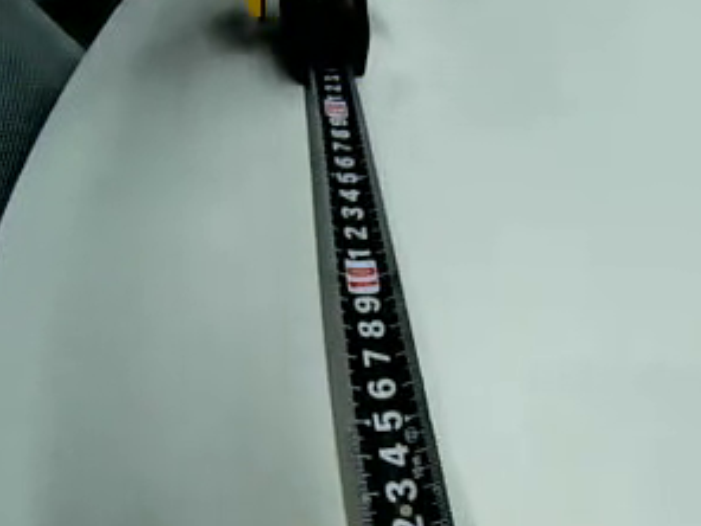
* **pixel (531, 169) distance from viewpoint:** 19 centimeters
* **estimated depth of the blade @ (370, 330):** 15 centimeters
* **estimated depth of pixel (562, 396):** 13 centimeters
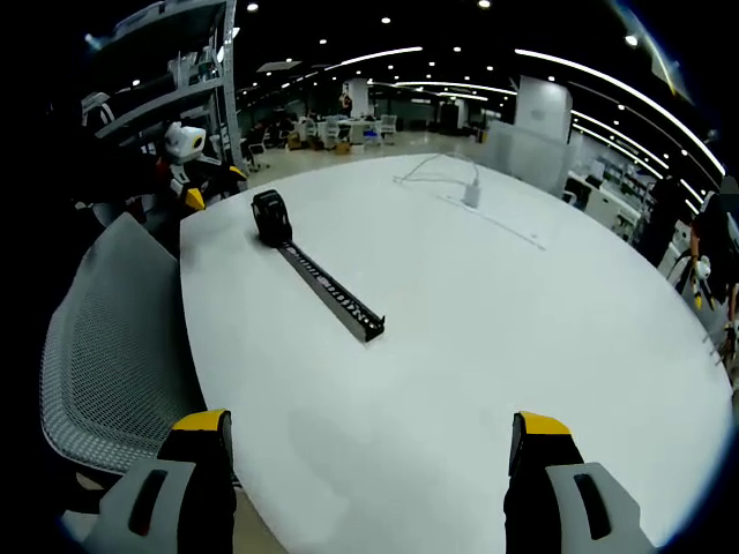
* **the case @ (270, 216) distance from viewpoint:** 35 centimeters
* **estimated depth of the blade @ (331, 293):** 28 centimeters
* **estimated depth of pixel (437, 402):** 18 centimeters
